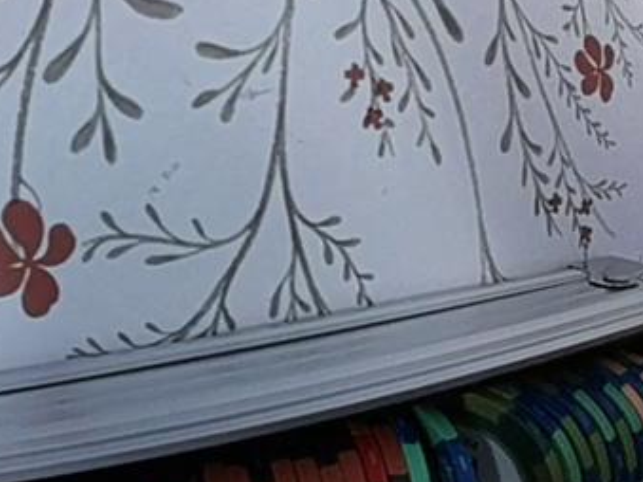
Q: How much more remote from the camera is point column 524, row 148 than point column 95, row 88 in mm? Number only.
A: 35
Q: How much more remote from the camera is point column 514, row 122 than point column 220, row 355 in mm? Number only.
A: 23
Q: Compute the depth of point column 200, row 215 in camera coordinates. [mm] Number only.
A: 110
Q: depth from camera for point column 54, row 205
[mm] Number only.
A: 100
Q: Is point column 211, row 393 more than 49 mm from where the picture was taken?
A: Yes
